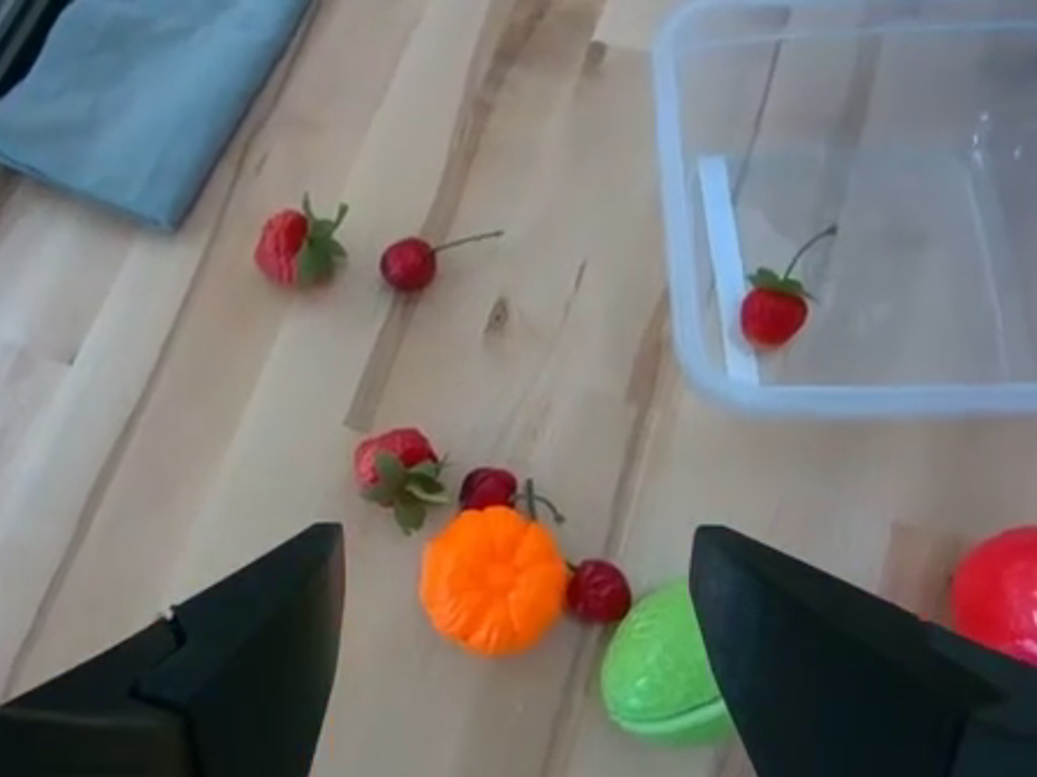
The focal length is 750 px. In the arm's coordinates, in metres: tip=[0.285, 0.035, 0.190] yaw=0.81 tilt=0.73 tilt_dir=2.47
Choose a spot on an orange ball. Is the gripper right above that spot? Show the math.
Orange ball: at (490, 576)
Where the gripper would land: (520, 652)
Error right in the image ~ -0.009 m
Error up in the image ~ 0.024 m
Image right, in the arm's axes = (cos(yaw), sin(yaw)) = (cos(0.81), sin(0.81)) = (0.689, 0.724)
Image up, in the arm's axes = (-sin(yaw), cos(yaw)) = (-0.724, 0.689)
Move = error right * image right + error up * image up = -0.009 * (0.689, 0.724) + 0.024 * (-0.724, 0.689) = (-0.024, 0.010) m
New position = tip + move = (0.285, 0.035) + (-0.024, 0.010) = (0.261, 0.045) m
Distance to move = sqrt((-0.024)**2 + 0.010**2) = 0.026 m
Lined up (within 0.02 m)? 0.026 >= 0.02, so no
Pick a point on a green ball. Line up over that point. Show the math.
Green ball: at (666, 676)
Where the gripper would land: (520, 652)
Error right in the image ~ 0.047 m
Error up in the image ~ -0.009 m
Image right, in the arm's axes = (cos(yaw), sin(yaw)) = (cos(0.81), sin(0.81)) = (0.689, 0.724)
Image up, in the arm's axes = (-sin(yaw), cos(yaw)) = (-0.724, 0.689)
Move = error right * image right + error up * image up = 0.047 * (0.689, 0.724) + (-0.009) * (-0.724, 0.689) = (0.039, 0.028) m
New position = tip + move = (0.285, 0.035) + (0.039, 0.028) = (0.324, 0.063) m
Distance to move = sqrt(0.039**2 + 0.028**2) = 0.048 m
Already lined up (within 0.02 m)? 0.048 >= 0.02, so no
